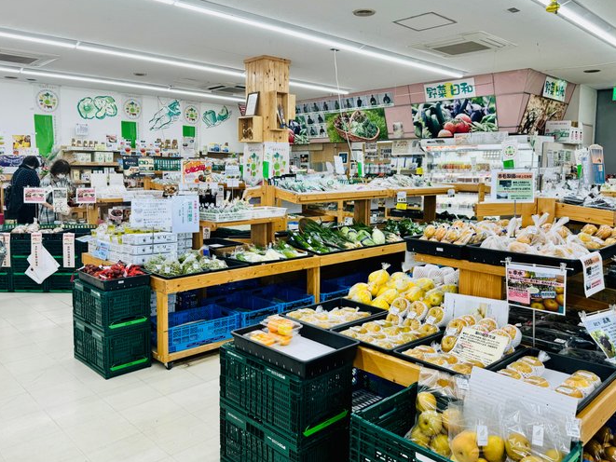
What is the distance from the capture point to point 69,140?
11.5 m

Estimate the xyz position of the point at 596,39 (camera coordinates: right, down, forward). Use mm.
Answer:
(4059, -2695, 7072)

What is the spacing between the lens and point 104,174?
930 centimetres

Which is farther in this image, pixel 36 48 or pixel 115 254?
pixel 36 48

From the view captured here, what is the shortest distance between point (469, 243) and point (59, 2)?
17.4ft

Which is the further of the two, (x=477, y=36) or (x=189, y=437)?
(x=477, y=36)

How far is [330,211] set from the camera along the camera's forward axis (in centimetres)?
943

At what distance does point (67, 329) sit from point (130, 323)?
1544 millimetres

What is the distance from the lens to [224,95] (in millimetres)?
12419

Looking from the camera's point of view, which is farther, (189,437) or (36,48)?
(36,48)

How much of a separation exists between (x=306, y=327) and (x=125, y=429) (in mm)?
1466

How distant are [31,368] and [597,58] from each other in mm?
9033

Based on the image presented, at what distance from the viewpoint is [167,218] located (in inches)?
179

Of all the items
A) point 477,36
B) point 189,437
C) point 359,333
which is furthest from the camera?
point 477,36

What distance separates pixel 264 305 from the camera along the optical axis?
5.09m

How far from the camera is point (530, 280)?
2.43 metres

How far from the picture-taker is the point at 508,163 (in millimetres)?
3626

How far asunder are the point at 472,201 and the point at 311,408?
305 inches

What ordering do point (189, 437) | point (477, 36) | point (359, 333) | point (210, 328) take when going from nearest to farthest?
1. point (359, 333)
2. point (189, 437)
3. point (210, 328)
4. point (477, 36)

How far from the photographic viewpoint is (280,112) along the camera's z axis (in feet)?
26.6

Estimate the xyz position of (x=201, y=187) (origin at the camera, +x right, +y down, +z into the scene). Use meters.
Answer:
(-1.19, -0.49, 5.56)

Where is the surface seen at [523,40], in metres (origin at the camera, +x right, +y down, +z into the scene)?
(3.06, -2.72, 7.13)

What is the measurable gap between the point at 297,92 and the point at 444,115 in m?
3.72
